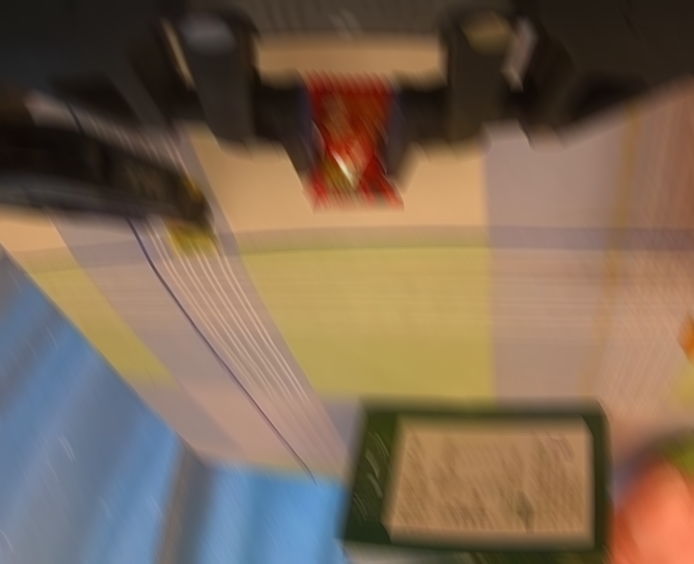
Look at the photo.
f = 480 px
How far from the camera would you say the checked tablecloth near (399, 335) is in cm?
32.3

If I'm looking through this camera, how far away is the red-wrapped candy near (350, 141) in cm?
13.8

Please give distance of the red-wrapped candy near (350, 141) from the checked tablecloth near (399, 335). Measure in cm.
20.3

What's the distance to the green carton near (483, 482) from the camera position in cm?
32.7

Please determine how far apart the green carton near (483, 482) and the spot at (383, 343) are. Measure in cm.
13.1

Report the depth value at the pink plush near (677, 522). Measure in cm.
29.5

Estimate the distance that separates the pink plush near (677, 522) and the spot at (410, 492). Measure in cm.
23.6

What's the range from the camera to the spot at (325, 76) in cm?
20.0

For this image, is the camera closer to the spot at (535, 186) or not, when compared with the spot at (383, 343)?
yes

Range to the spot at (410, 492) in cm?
33.7

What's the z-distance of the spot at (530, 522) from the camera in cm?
29.7

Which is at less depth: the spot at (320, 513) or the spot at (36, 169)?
spot at (36, 169)

